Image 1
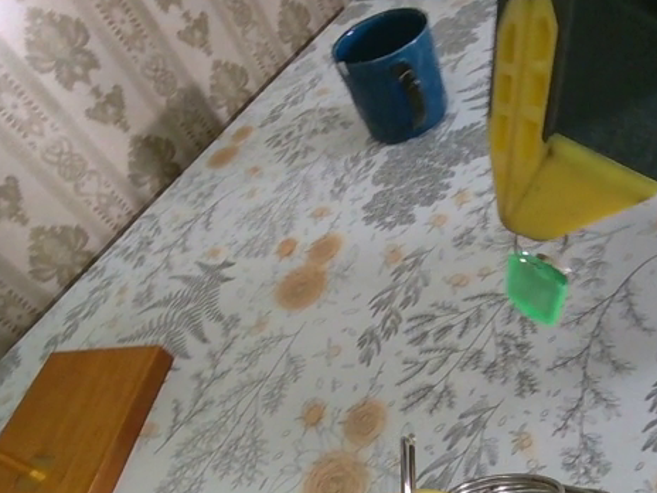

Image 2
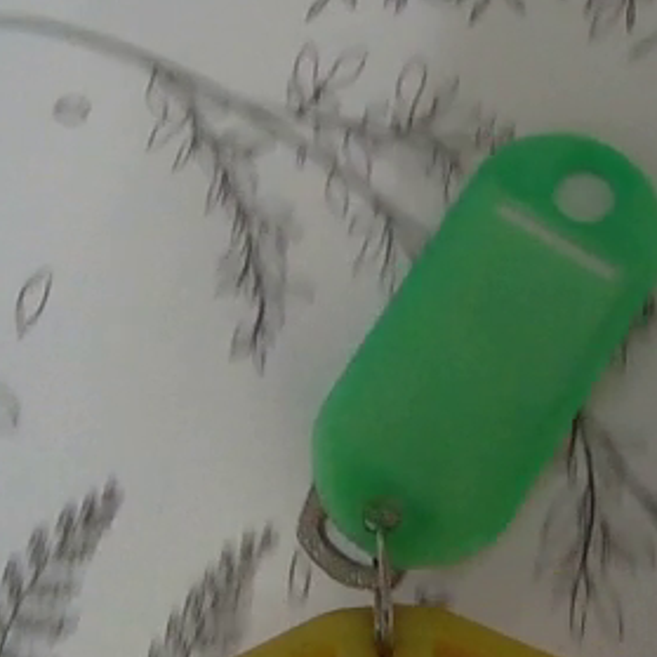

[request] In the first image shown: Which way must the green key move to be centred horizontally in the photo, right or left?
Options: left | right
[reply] left
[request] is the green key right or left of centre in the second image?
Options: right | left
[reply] right
